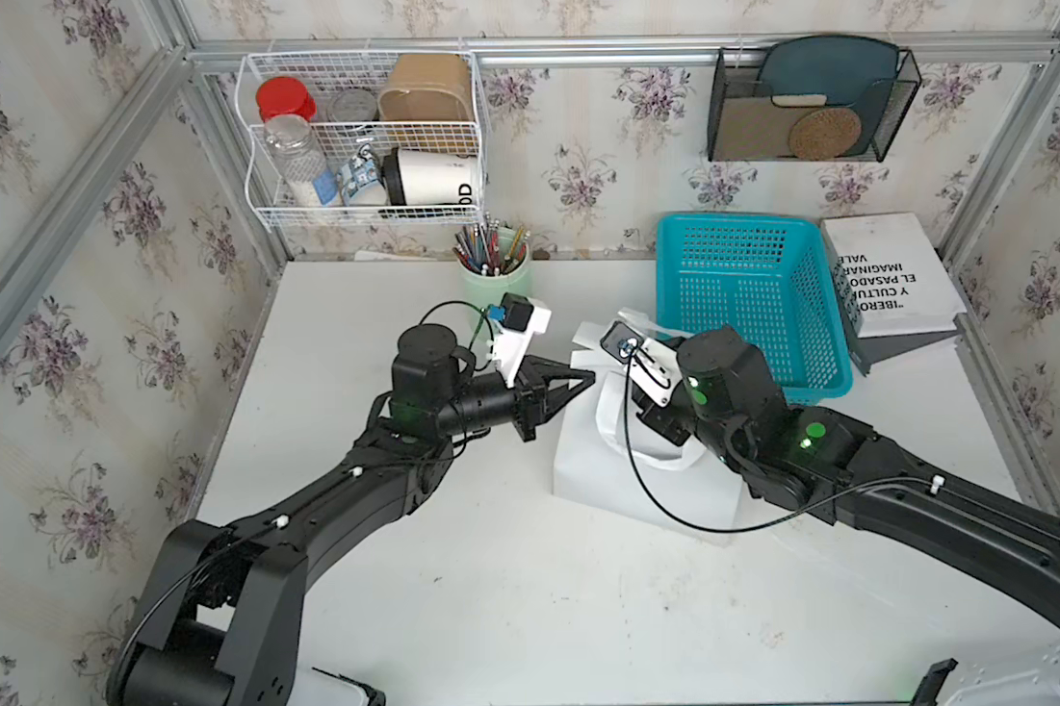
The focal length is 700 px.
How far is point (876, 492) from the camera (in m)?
0.51
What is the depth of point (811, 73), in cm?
95.5
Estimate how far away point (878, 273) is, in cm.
109.5
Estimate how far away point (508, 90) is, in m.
1.05
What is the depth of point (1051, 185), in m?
1.02
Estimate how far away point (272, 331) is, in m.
1.14
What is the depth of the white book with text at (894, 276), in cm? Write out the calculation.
Endpoints: (869, 220), (918, 333)
True size ≈ 20.6 cm
Apparent size = √((918 - 869)² + (333 - 220)²) = 123 px
Distance from the camera = focal length · true size / apparent size = 700 · 20.6 / 123 = 117.2 cm
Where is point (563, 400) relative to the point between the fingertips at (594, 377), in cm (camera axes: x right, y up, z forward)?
-3.4, -2.4, -1.7
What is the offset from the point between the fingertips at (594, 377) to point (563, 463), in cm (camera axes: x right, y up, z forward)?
-3.8, -11.0, 6.4
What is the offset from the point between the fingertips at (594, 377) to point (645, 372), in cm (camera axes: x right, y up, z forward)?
4.6, 1.8, -16.5
